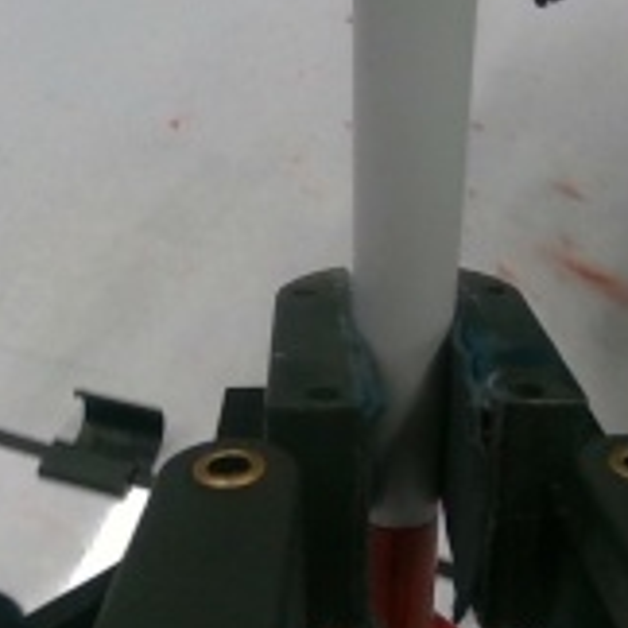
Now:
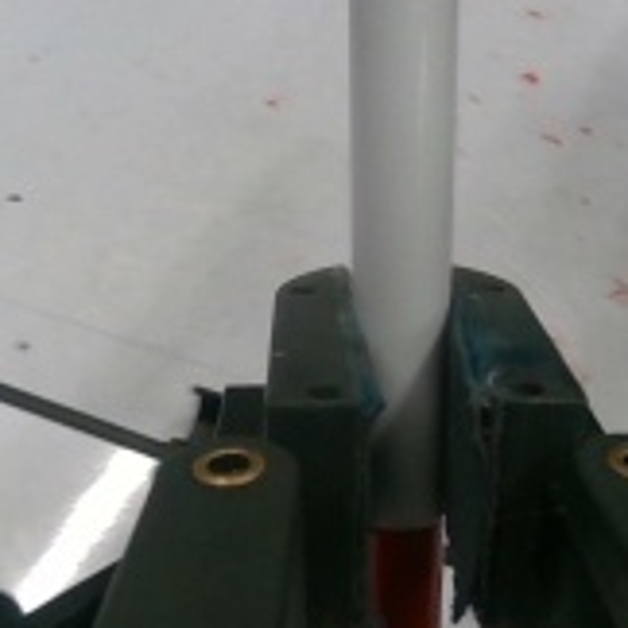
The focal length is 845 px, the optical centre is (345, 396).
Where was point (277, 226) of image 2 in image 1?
[173, 239]
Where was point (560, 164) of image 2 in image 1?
hidden
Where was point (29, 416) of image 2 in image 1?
out of view
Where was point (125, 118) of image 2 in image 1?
[35, 149]
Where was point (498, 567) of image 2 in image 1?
on the gripper
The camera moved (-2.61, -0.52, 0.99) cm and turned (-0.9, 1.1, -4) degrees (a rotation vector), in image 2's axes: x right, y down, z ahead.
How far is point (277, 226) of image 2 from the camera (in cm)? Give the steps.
Same point in image 1: (173, 239)
Lens distortion: small
With the camera's turn undone = (173, 239) rotated by (0.9, -1.1, 4) degrees = (167, 212)
Shift in x = 167 - 277 = -110 px
Pixels from centre = 167 - 345 = -178 px
Depth = (focal length · move right - pixels from centre · move ahead) / shift = (845 · (-2.61) - (-178) · 0.99) / (-110) = (-2205.45 - (-176.22)) / (-110) = -2029.23 / (-110) = 18.4 cm
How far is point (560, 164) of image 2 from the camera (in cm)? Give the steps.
Same point in image 1: hidden, so can't triangulate
Depth by eye ≈ 20.9 cm
